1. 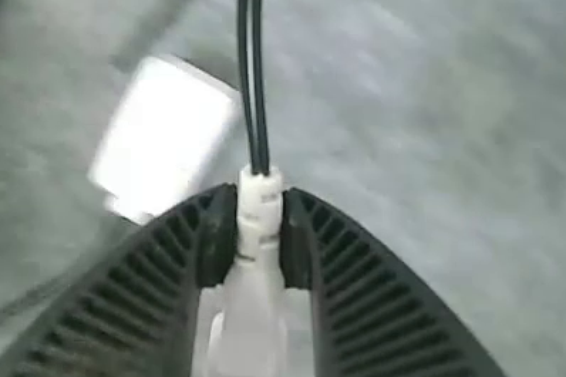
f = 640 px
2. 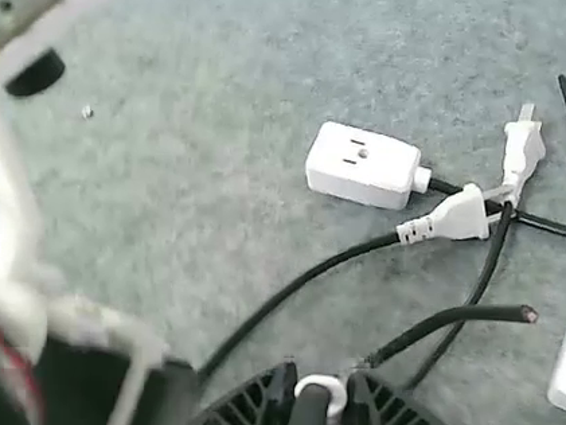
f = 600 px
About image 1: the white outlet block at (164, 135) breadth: 0.039 m.
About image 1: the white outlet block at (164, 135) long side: 0.060 m.
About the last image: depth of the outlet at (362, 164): 0.275 m.
